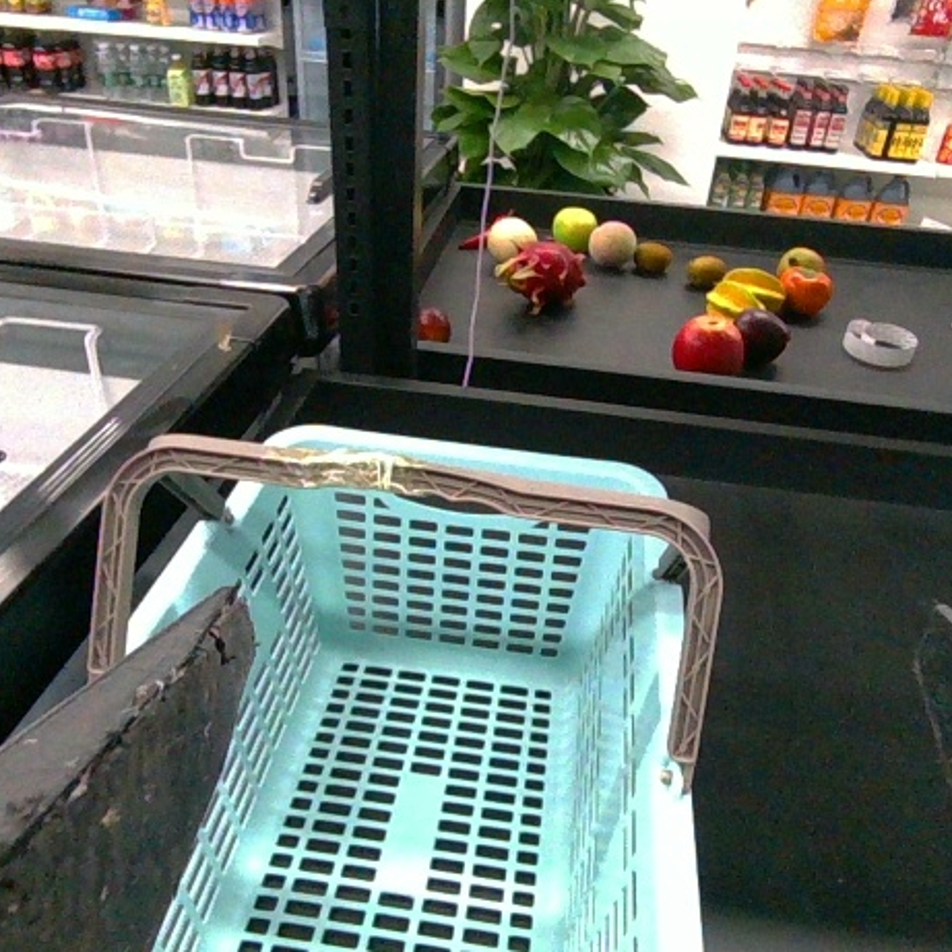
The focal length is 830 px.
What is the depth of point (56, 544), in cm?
54.7
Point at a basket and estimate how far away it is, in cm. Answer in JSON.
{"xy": [457, 771], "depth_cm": 60.4}
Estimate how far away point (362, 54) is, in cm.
76.4
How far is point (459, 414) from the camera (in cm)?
94.1
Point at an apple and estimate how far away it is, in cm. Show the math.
Location: (711, 343)
Edge pixels: (674, 344), (744, 344)
Size in pixels = 744 - 674 = 70 px
True size ~ 9.5 cm
Distance from the camera = focal length * true size / size in pixels = 830 * 9.5 / 70 = 112.6 cm
